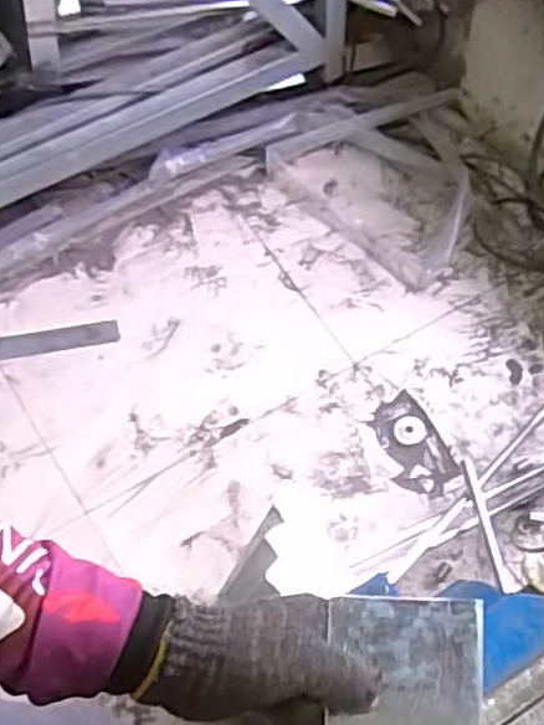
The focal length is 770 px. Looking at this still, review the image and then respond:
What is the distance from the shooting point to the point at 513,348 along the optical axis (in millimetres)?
1577

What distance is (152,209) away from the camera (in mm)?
1827

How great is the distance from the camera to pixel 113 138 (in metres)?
1.779

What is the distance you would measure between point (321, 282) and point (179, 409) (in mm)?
411

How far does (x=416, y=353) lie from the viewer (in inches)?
62.53

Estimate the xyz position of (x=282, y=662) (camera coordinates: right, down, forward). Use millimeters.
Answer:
(5, 157, 381)

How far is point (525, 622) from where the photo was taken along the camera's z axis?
54.0cm

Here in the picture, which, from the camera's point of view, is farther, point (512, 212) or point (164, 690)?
point (512, 212)

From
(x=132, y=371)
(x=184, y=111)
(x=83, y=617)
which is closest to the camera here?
(x=83, y=617)

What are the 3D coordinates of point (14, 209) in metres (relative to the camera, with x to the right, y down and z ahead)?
(-0.516, -0.286, 1.764)

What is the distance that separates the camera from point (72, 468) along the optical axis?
4.897 ft

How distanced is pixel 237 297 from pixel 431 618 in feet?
4.215

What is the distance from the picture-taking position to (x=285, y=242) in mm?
1749

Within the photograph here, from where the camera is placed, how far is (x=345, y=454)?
4.876ft

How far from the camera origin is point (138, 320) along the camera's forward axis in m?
1.671

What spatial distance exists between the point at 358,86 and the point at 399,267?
46.5 centimetres

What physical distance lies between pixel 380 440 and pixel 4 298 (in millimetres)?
818

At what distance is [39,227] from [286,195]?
20.75 inches

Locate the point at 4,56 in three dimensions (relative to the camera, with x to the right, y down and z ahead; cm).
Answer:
(-49.0, -54.4, 169.0)

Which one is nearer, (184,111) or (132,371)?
(132,371)

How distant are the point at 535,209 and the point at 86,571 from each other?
153.1cm

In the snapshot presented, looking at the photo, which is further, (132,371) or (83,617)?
(132,371)

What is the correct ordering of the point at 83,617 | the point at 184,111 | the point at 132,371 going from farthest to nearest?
the point at 184,111 > the point at 132,371 > the point at 83,617
